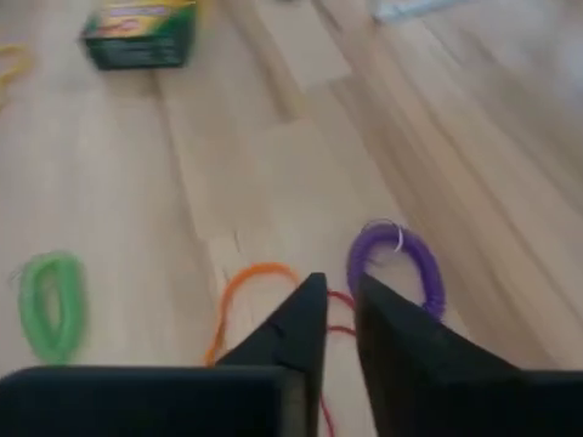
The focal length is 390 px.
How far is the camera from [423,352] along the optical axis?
0.062 meters

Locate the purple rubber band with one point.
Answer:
(400, 257)

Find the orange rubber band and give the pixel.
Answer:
(242, 299)

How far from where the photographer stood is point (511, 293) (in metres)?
0.187

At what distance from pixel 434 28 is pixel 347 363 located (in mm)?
259

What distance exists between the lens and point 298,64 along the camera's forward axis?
293 mm

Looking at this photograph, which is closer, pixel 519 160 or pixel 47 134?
pixel 519 160

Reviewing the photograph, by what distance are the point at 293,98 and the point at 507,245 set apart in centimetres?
16.6

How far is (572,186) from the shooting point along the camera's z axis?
21.3 centimetres

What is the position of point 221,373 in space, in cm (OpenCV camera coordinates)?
(-0.6, 1.4, 3.5)

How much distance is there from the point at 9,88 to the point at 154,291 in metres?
0.232

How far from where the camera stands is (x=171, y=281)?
0.213 meters

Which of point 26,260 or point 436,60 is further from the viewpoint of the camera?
point 436,60

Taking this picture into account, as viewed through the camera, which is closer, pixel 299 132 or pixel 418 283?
pixel 418 283

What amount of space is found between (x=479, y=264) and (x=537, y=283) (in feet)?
0.093

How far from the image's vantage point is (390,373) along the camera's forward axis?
72 mm

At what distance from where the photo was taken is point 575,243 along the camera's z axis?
7.71 inches

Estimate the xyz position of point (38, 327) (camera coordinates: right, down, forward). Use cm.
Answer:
(-13.0, 5.6, 20.5)

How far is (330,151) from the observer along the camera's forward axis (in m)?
0.247
